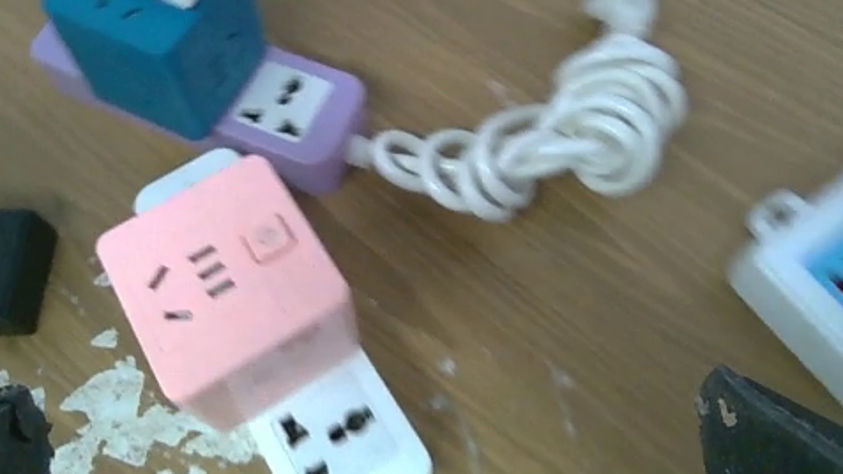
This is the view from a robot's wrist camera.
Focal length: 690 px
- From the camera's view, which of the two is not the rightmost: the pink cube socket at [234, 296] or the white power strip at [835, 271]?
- The pink cube socket
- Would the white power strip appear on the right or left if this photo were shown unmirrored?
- Right
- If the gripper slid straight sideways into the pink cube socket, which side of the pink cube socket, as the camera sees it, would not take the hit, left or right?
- Left
